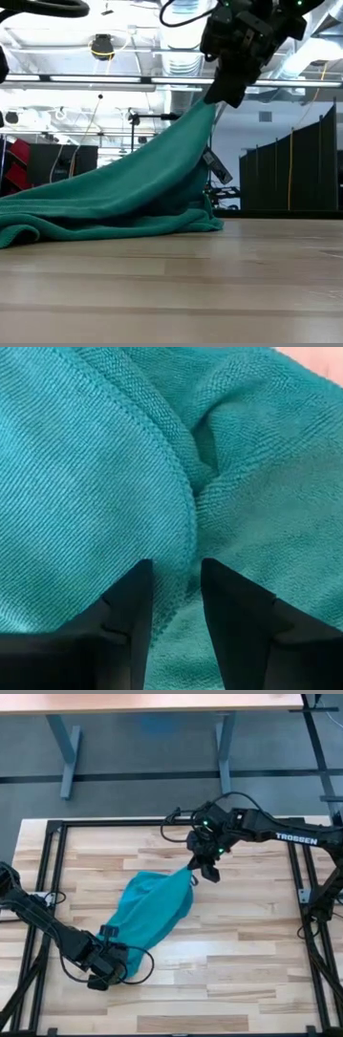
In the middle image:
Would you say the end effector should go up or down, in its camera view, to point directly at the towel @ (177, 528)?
up
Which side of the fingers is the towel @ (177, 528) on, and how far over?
left: 0.2 cm
